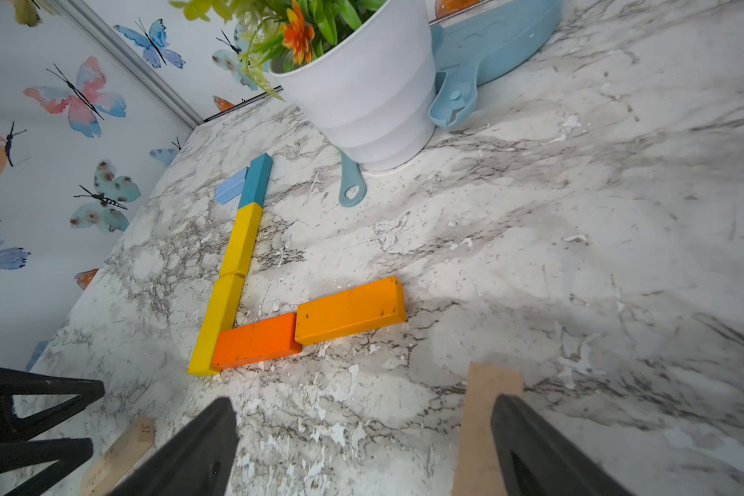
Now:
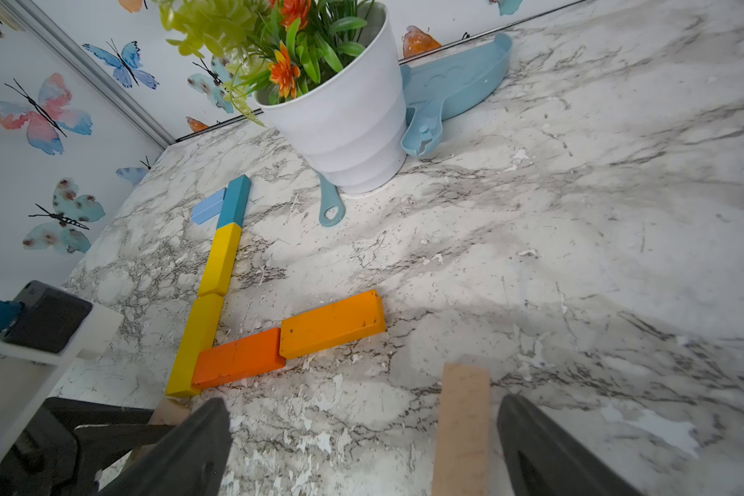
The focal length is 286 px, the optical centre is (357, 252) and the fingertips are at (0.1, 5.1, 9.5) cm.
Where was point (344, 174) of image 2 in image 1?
[365, 150]
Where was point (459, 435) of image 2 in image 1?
[484, 444]
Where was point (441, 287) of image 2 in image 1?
[469, 276]
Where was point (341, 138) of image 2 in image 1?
[359, 108]
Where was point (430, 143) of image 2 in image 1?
[462, 112]
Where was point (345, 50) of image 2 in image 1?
[366, 5]
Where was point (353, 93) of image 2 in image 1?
[372, 55]
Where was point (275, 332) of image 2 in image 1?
[291, 317]
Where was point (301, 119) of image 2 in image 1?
[315, 87]
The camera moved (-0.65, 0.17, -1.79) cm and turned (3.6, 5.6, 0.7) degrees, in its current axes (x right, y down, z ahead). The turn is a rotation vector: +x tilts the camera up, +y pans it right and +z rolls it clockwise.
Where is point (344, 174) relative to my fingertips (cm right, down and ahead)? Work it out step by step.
Match in image 1: (365, 150)
Lens distortion: small
Corrected for the turn = (365, 150) rotated by (-3.6, -5.6, -0.7) degrees = (336, 170)
Disparity in x = 336 − 344 = -8 px, too small to triangulate
Depth by eye ≈ 27.2 cm
Right of the camera ≈ -1.2 cm
Down from the camera ≈ -6.9 cm
From the fingertips = (right, down, depth) − fingertips = (-1.2, -6.9, 27.2) − (0.1, 5.1, 9.5) = (-1.3, -12.0, 17.7) cm
Would closing now pinch that exact spot? no
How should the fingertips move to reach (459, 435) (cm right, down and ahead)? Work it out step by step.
Match in image 1: (484, 444)
Lens distortion: small
Corrected for the turn = (484, 444) rotated by (-3.6, -5.6, -0.7) degrees = (459, 462)
Disparity in y = 462 − 435 = 27 px
Pixels from centre = 462 − 252 = 210 px
Depth = (focal length × move down − pixels from centre × move ahead) ÷ disparity = (286 × 0.17 − 210 × (-1.79)) ÷ 27 = (48.62 − (-375.9)) ÷ 27 = 424.52 ÷ 27 = 15.7 cm
Right of the camera ≈ 5.6 cm
Down from the camera ≈ 9.4 cm
From the fingertips = (right, down, depth) − fingertips = (5.6, 9.4, 15.7) − (0.1, 5.1, 9.5) = (5.5, 4.3, 6.2) cm
Would closing now pinch that exact spot? no
